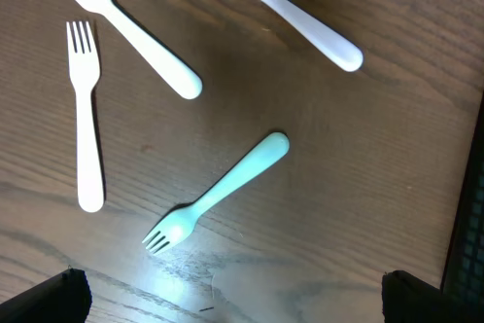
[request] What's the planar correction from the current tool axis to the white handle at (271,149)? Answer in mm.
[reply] In the gripper's own frame, pointing the fingers straight at the white handle at (271,149) calls for a shift of 36 mm to the right and 30 mm down.
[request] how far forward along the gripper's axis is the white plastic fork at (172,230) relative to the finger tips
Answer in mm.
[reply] Approximately 156 mm.
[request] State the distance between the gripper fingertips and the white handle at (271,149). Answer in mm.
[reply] Around 196 mm, I'd say.
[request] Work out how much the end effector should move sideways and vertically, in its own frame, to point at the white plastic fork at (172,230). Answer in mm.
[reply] You'd move 51 mm to the left and 92 mm down.
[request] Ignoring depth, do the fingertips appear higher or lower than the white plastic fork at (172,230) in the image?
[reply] In the image, the fingertips appear lower than the white plastic fork at (172,230).
